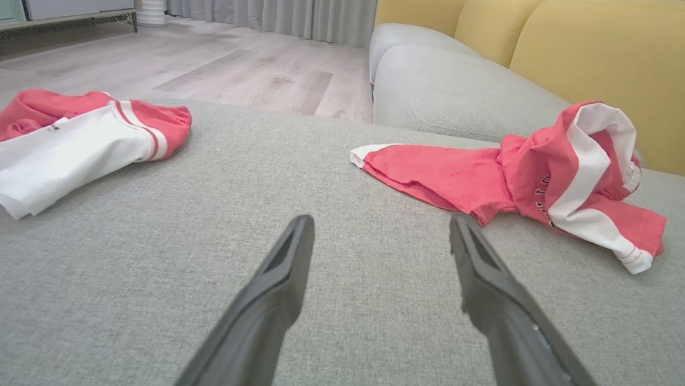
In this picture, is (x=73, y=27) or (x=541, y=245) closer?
(x=541, y=245)

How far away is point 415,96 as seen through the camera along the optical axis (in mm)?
783

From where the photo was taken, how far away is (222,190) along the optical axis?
0.283 meters

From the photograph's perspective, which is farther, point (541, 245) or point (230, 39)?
point (230, 39)

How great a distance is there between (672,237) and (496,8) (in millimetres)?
1946

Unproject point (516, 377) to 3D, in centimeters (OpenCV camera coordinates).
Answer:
(3.4, 3.6, 6.2)

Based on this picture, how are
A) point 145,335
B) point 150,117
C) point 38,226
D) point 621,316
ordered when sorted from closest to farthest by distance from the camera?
point 145,335 < point 621,316 < point 38,226 < point 150,117

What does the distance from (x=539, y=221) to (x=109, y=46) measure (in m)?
2.665

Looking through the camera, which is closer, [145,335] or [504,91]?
[145,335]

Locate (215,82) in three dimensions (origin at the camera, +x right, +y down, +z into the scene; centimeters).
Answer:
(-65.1, -57.1, 184.0)

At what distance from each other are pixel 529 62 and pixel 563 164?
1.386m

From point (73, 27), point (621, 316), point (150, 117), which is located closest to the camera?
point (621, 316)

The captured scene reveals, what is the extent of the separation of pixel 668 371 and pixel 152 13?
358.1 cm

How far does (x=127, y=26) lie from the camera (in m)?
2.790

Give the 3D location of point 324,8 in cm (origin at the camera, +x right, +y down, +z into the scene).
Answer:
(-17.9, -187.1, 349.2)

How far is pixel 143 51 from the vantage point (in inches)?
86.26

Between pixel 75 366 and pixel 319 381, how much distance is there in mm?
115

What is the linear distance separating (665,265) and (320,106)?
1.601 meters

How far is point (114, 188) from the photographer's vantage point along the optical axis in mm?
276

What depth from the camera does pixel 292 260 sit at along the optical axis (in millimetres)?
86

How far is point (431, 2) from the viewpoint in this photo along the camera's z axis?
8.350 feet

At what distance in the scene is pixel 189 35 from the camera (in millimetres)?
2859

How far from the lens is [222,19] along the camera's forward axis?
11.945 feet
